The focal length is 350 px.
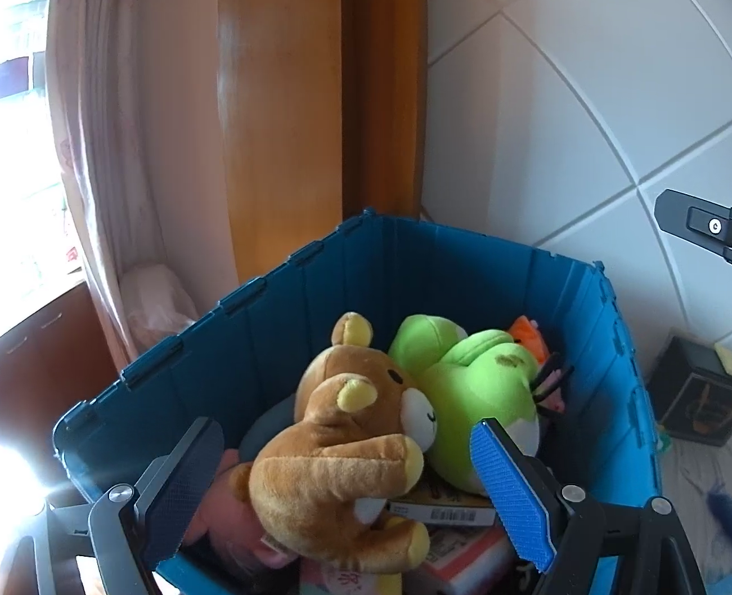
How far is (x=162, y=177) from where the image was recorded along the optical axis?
1.065 metres

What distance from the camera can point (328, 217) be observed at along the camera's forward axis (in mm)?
650

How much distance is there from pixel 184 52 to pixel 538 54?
3.329ft

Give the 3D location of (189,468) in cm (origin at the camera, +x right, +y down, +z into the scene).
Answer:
(-5.0, 4.8, 8.1)

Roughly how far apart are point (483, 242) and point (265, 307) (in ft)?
1.198

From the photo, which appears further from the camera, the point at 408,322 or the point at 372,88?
the point at 372,88

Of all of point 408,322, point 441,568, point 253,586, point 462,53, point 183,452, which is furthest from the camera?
point 462,53

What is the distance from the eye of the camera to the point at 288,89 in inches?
21.83

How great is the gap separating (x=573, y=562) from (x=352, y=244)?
0.500 meters

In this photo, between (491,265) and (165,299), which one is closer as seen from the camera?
(491,265)

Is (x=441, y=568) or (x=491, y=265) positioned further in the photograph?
(x=491, y=265)

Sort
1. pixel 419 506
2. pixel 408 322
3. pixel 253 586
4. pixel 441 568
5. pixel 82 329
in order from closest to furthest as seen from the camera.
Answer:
pixel 253 586 → pixel 441 568 → pixel 419 506 → pixel 408 322 → pixel 82 329

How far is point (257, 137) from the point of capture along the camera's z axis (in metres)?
0.630

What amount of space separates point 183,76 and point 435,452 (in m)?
1.219

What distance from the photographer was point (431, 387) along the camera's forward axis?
28.0 centimetres

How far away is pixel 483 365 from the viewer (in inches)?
10.10

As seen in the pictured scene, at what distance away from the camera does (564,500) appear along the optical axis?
0.215 feet

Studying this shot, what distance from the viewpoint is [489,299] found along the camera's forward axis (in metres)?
0.574

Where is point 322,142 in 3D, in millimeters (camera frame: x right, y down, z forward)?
(-75, -283, 583)

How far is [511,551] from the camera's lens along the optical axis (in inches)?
8.50

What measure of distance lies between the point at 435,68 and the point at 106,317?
124.5cm

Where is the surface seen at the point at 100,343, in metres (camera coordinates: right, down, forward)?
(-1.041, 0.160, 1.063)

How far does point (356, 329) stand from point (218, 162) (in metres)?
0.901
